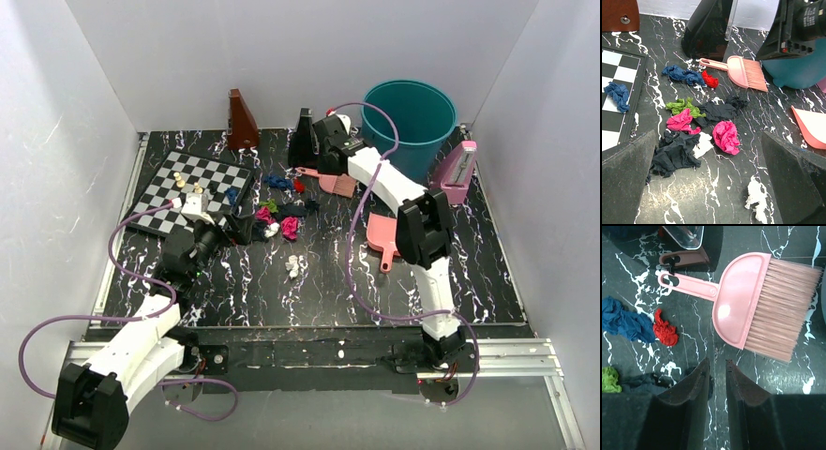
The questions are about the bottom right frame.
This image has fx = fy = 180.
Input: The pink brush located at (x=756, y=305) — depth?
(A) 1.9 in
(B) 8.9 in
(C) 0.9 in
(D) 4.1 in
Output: B
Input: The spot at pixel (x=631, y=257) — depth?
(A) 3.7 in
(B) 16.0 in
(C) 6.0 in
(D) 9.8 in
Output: D
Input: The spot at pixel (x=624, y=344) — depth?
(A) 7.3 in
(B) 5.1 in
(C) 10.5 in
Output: C
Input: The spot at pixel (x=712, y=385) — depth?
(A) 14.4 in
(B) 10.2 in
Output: B
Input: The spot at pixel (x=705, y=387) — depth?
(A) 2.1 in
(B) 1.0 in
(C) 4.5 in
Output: C
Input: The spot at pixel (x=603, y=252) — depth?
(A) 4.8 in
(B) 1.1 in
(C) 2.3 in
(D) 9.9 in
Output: D
